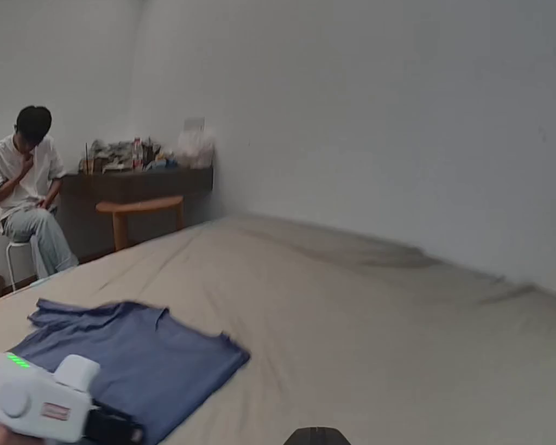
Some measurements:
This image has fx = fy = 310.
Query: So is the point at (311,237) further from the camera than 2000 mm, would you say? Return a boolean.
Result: false
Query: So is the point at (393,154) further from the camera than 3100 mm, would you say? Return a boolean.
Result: false
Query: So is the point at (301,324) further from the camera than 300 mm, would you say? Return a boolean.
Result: true
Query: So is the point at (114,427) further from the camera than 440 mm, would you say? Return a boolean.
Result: false
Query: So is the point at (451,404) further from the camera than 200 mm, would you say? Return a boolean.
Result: true
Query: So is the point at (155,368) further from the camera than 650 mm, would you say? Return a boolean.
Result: false
